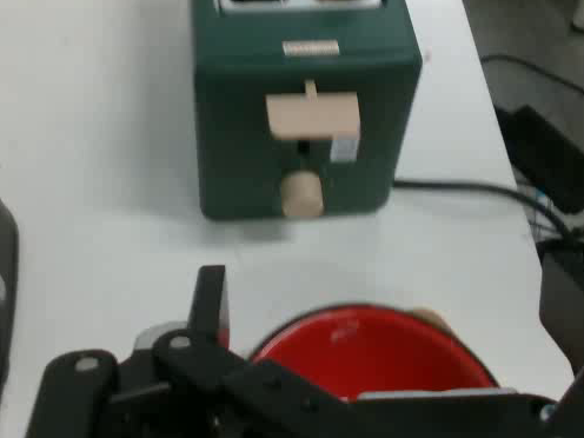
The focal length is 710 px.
Measured in 3D, the distance from the spot at pixel <334, 331> to the spot at pixel <395, 1> is 7.6 inches.
The distance from the spot at pixel <135, 33> to the spot at pixel <66, 273> is 9.2 inches.
Of the spot at pixel <254, 25> and the spot at pixel <457, 227>, the camera is closer to the spot at pixel <254, 25>.
The 3D distance between the spot at pixel <457, 227> and the spot at pixel <5, 221> comes to 12.4 inches.
